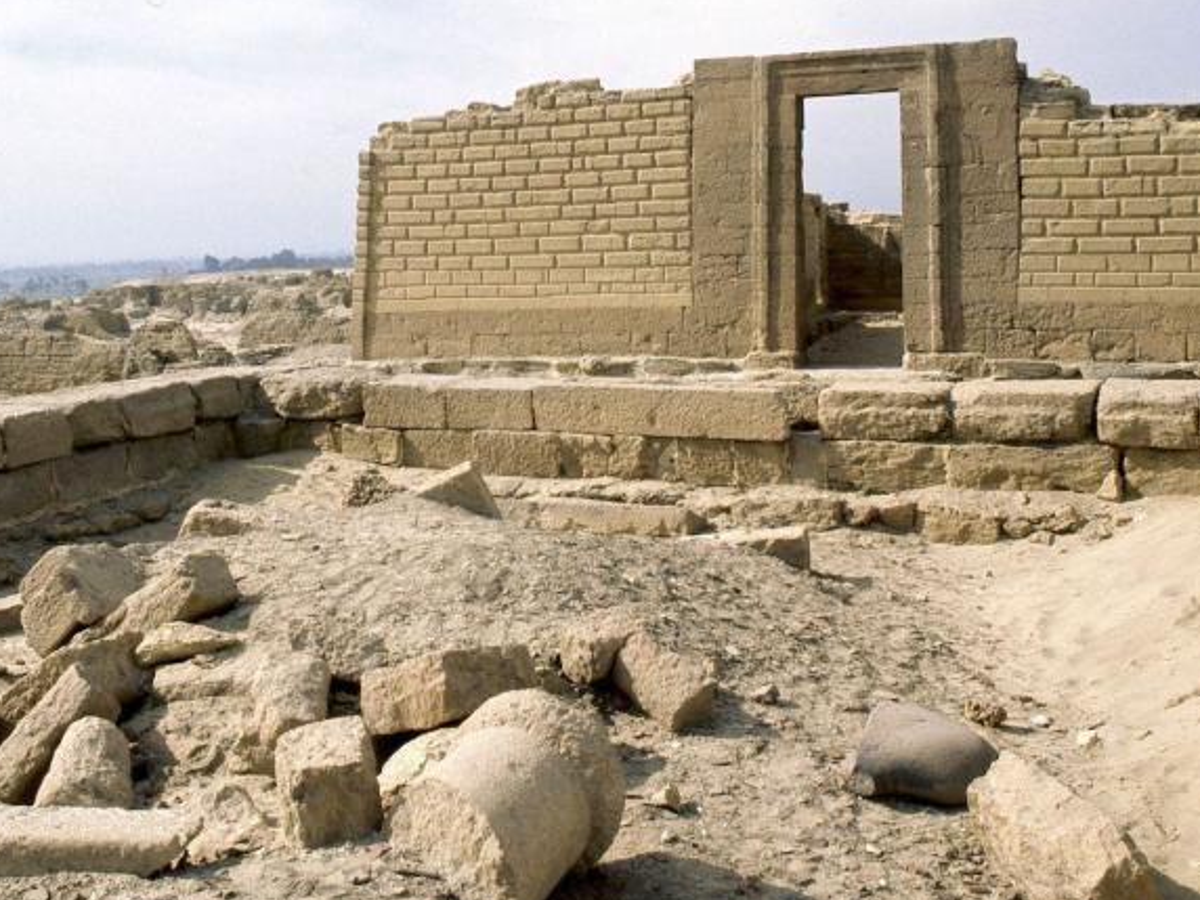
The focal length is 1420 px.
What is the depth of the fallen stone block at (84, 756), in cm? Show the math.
Edges: (33, 798), (134, 798)
Physical size ≈ 30.2 cm
Apparent size = 134 - 33 = 101 px
Depth = focal length * physical size / apparent size = 1420 * 30.2 / 101 = 424.6 cm
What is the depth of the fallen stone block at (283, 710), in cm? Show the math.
Edges: (242, 747), (329, 667)
Physical size ≈ 37.0 cm
Apparent size = sqrt((329 - 242)^2 + (747 - 667)^2) = 118 px
Depth = focal length * physical size / apparent size = 1420 * 37.0 / 118 = 445.3 cm
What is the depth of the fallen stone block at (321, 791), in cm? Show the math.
Edges: (329, 717), (329, 847)
Physical size ≈ 34.0 cm
Apparent size = 847 - 717 = 130 px
Depth = focal length * physical size / apparent size = 1420 * 34.0 / 130 = 371.4 cm
